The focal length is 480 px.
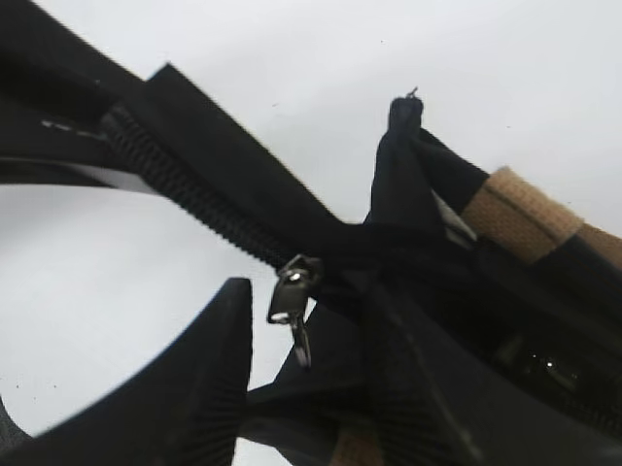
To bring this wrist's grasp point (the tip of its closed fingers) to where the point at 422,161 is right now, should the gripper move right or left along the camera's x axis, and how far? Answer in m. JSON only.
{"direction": "right", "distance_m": 0.033}

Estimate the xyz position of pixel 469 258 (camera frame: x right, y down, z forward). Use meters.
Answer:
(0.044, 0.012, 0.135)

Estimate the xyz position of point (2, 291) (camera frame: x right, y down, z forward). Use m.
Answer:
(-0.225, 0.055, 0.349)

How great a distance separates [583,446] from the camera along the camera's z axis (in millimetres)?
57

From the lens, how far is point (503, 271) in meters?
0.133

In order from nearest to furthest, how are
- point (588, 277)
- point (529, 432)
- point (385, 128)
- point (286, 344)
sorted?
1. point (529, 432)
2. point (588, 277)
3. point (286, 344)
4. point (385, 128)

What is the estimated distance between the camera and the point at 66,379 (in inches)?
12.64

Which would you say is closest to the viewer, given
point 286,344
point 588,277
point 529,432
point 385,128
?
point 529,432

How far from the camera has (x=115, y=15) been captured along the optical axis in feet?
1.378

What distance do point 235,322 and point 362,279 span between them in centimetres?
4.1

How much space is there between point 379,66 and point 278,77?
0.078 metres

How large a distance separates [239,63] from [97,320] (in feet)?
0.723

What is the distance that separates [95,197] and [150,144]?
29.4 centimetres

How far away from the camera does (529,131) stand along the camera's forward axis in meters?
0.325

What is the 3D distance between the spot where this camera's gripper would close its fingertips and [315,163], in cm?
23.4

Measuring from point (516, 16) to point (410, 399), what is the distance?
1.151ft

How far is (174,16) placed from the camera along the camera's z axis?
0.409m

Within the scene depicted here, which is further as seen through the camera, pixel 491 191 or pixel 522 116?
pixel 522 116

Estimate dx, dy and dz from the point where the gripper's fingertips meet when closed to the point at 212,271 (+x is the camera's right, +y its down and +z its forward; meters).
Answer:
(-0.068, 0.013, 0.206)

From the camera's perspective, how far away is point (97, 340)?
32.6cm

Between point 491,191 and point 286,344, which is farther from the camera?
point 286,344

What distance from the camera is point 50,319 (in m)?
0.336

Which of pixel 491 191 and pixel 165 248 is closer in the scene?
pixel 491 191

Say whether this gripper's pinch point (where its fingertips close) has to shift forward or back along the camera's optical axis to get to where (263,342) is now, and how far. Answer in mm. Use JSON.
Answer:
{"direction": "forward", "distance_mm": 187}

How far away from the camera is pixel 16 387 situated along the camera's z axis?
0.325 metres

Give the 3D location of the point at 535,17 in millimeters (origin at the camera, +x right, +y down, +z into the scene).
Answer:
(162, -144, 349)

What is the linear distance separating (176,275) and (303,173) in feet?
0.376
